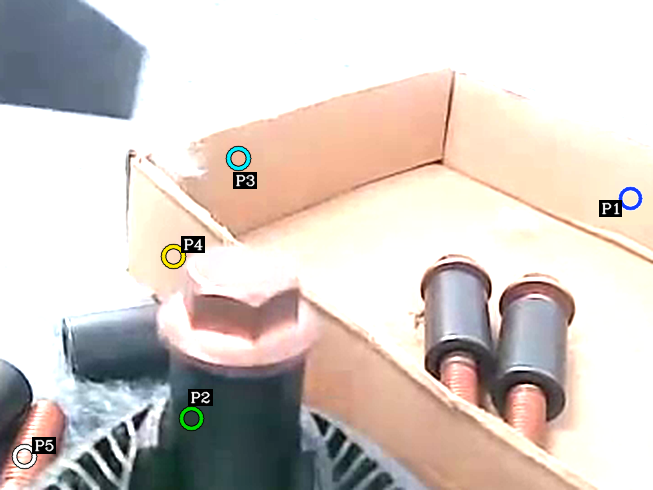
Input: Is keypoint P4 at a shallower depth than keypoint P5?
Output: No.
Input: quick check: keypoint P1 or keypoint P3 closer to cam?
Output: keypoint P3
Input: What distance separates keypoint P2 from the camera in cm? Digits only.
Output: 10.4
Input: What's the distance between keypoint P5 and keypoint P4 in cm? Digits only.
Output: 6.6
